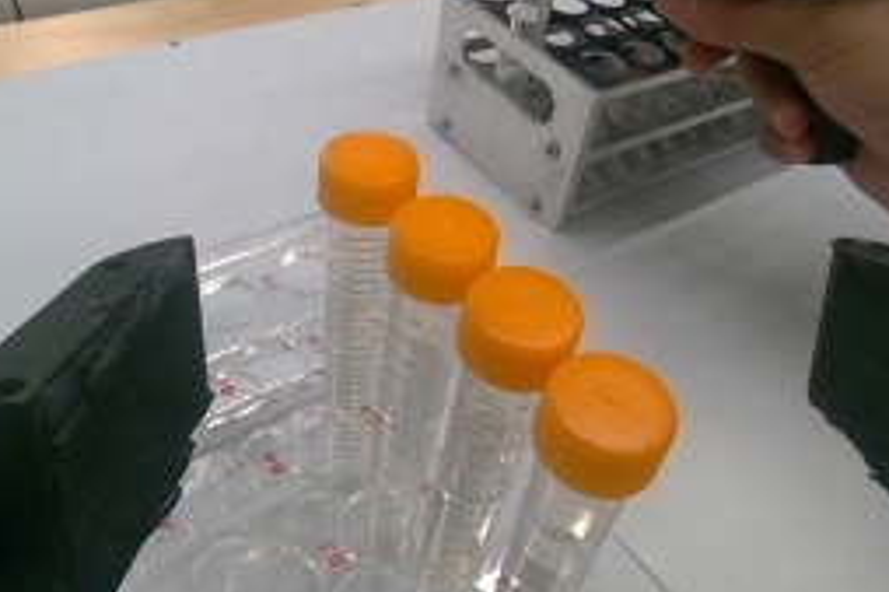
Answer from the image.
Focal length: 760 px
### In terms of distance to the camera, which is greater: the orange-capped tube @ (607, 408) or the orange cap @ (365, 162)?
The orange cap, it's more distant.

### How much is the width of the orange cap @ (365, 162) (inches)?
Maybe 0.8 inches.

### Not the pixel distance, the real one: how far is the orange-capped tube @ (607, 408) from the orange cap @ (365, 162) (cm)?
Straight line: 7.1 centimetres.

